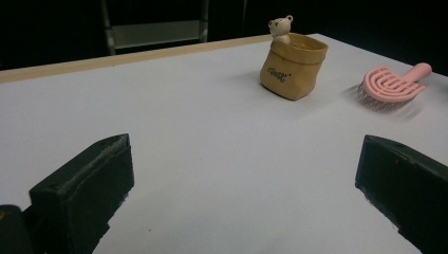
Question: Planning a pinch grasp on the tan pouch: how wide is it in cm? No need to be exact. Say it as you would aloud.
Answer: Seven centimetres.

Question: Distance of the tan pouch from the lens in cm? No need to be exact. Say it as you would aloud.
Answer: Thirty-one centimetres.

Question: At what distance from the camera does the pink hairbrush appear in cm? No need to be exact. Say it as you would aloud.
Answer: Thirty-four centimetres.

